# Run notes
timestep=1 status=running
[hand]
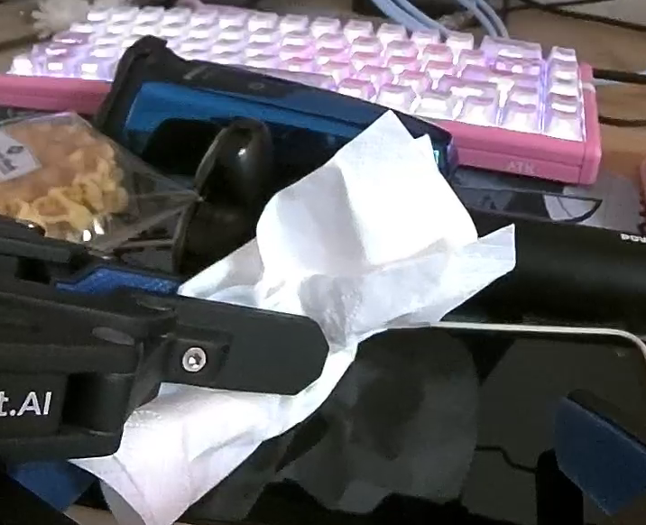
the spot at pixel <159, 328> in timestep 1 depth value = 4.7 in.
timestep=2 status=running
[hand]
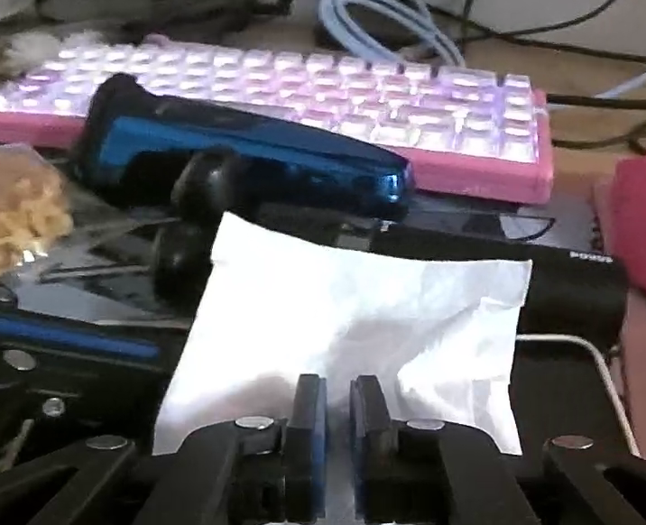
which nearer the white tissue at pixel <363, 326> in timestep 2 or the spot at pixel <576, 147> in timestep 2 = The white tissue at pixel <363, 326> in timestep 2.
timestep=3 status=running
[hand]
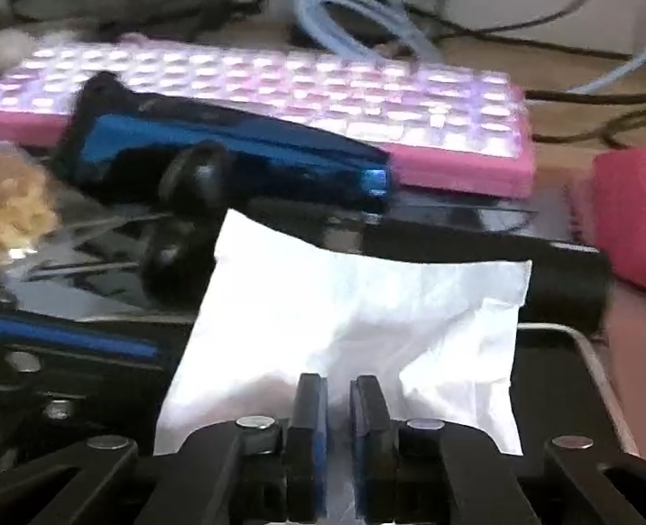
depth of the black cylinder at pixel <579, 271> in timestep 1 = 7.4 in.
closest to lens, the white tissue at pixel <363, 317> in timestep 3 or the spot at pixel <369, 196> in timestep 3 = The white tissue at pixel <363, 317> in timestep 3.
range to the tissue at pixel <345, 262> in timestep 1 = 6.2 in.
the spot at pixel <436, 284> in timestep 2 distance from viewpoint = 7.1 in.
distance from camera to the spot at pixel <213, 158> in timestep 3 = 8.5 in.
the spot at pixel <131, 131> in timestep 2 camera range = 10.7 in.
